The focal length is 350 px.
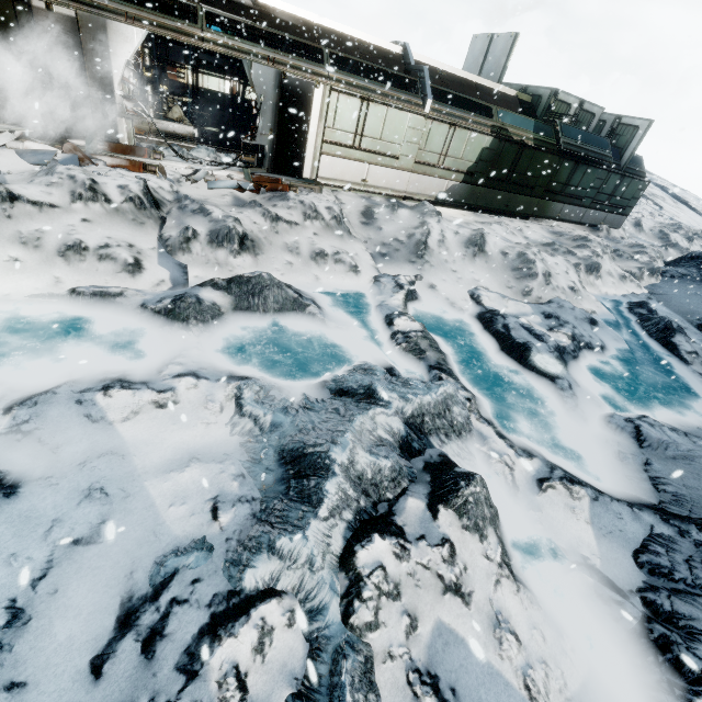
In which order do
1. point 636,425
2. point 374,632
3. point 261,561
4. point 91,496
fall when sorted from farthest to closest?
point 636,425 > point 91,496 > point 261,561 > point 374,632

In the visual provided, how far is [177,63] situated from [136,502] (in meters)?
19.2

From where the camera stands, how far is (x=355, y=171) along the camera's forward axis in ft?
41.0

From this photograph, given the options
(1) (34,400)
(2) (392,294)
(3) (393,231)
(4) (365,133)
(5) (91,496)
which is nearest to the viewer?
(5) (91,496)

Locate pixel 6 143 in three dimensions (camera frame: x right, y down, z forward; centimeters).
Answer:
(-799, -482, 813)

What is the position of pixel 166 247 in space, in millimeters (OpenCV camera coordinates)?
(-3857, -2163, 7324)

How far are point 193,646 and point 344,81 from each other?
541 inches

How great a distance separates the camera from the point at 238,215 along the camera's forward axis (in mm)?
8336

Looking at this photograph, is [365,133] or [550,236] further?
[550,236]

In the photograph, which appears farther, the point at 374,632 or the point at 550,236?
the point at 550,236

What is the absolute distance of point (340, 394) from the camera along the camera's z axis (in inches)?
208

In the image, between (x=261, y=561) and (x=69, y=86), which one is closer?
(x=261, y=561)

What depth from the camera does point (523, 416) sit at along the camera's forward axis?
6488 mm

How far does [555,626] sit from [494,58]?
23858mm

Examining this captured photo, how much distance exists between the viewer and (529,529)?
4.51 meters

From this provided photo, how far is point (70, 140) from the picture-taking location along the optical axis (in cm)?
893

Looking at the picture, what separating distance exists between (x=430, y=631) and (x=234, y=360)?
4.50 m

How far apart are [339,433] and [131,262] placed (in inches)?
207

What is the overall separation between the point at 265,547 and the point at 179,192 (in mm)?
9147

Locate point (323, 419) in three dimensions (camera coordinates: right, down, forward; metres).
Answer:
(-0.37, 0.92, 4.69)

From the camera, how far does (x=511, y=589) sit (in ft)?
11.8

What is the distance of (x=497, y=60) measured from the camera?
712 inches

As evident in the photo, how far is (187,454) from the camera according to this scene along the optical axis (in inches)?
160
